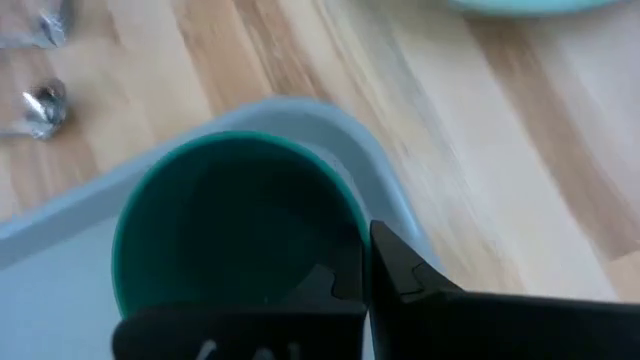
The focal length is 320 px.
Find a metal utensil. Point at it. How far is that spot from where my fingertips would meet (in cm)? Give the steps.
Where the fingertips would meet: pixel (355, 238), depth: about 10.9 cm
Metal utensil: pixel (41, 121), depth: about 21.3 cm
Forward = object depth - fingertip depth = 21.3 - 10.9 = 10.4 cm
Right of the fingertips: about -19.9 cm
Down from the fingertips: about -6.0 cm
Straight-line distance = sqrt(forward^2 + right^2 + down^2) = sqrt(10.4^2 + (-19.9)^2 + (-6.0)^2) = 23.2 cm
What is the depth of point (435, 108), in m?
0.191
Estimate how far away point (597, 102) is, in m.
0.182
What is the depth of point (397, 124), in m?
0.192
